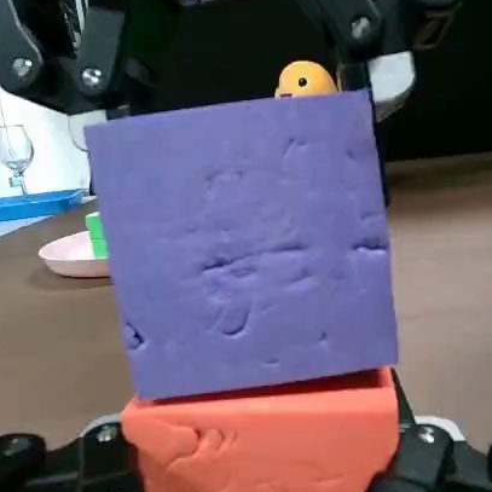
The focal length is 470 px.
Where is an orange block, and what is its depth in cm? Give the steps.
Position in the image: (261, 450)
Edges: (140, 470), (398, 438)
Size in pixels = sqrt((398 - 140)^2 + (470 - 438)^2) = 260 px
True size ≈ 5.5 cm
Depth = focal length * true size / size in pixels = 470 * 5.5 / 260 = 9.9 cm
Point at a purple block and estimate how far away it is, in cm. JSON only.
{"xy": [242, 250], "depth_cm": 9.0}
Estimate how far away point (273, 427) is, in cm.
9.7
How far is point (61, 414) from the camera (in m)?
0.220
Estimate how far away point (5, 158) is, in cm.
111.4
